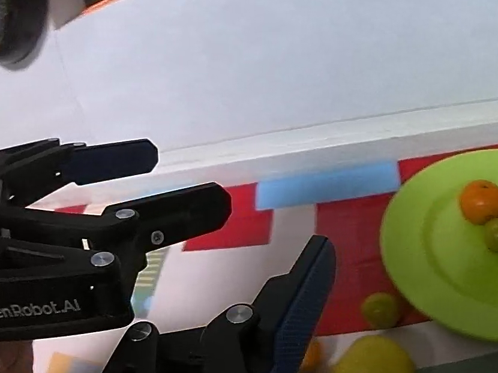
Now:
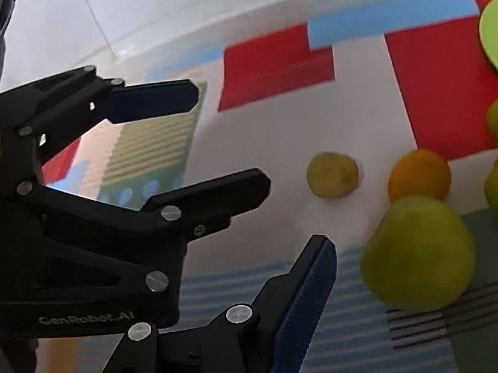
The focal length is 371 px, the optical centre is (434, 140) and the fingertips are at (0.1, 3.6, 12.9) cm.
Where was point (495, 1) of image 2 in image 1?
[411, 181]
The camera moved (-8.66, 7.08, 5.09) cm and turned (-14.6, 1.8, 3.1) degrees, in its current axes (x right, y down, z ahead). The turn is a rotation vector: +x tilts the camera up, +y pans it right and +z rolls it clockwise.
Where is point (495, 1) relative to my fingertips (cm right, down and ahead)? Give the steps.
Match in image 1: (411, 181)
Lens distortion: small
With the camera's turn undone = (411, 181) rotated by (14.6, -1.8, -3.1) degrees = (399, 87)
Shift in x = 399 − 495 = -96 px
Pixels from centre = 399 − 434 = -35 px
Depth = (focal length × move right − pixels from centre × move ahead) / shift = (371 × (-8.66) − (-35) × 5.09) / (-96) = (-3212.86 − (-178.15)) / (-96) = -3034.71 / (-96) = 31.6 cm
Right of the camera ≈ 5.5 cm
Down from the camera ≈ -12.6 cm
Offset = (right, down, depth) − fingertips = (5.5, -12.6, 31.6) − (0.1, 3.6, 12.9) = (5.4, -16.2, 18.7) cm
Between the fingers? no
